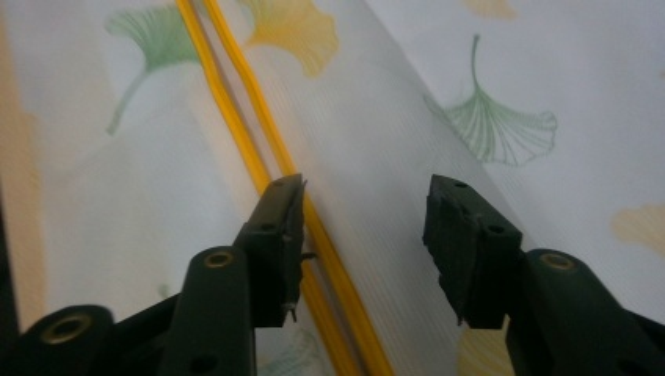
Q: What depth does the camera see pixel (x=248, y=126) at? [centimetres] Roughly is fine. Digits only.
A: 13
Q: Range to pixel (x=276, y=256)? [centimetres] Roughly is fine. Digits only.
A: 7
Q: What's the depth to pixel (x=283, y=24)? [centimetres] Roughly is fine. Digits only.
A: 15
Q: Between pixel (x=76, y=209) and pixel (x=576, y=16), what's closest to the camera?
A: pixel (x=76, y=209)
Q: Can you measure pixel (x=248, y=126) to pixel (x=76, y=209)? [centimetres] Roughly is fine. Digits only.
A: 7
